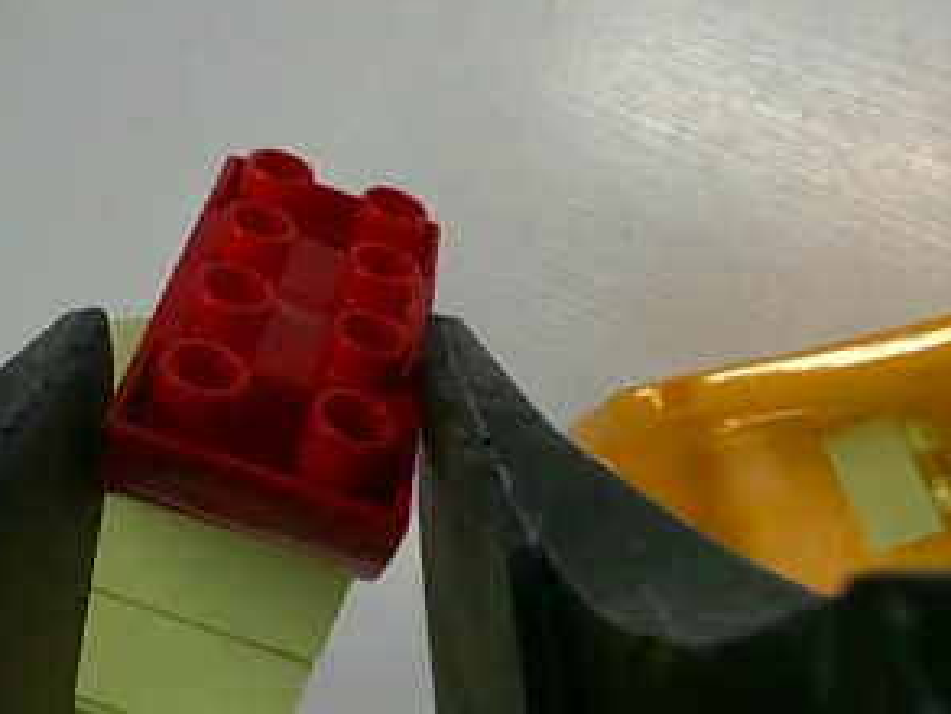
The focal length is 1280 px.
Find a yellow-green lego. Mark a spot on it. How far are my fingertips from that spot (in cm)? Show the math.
Where the fingertips would meet: pixel (261, 346), depth ≈ 14.9 cm
Yellow-green lego: pixel (900, 501), depth ≈ 32.0 cm
Forward = object depth - fingertip depth = 32.0 - 14.9 = 17.1 cm
Right of the fingertips ≈ 15.5 cm
Down from the fingertips ≈ 6.1 cm
Straight-line distance = √(forward² + right² + down²) = √(17.1² + 15.5² + 6.1²) = 23.9 cm
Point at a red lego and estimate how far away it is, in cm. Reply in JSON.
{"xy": [264, 413], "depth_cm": 13.5}
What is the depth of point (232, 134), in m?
0.51
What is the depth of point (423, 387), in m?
0.12
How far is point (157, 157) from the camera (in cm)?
53.6
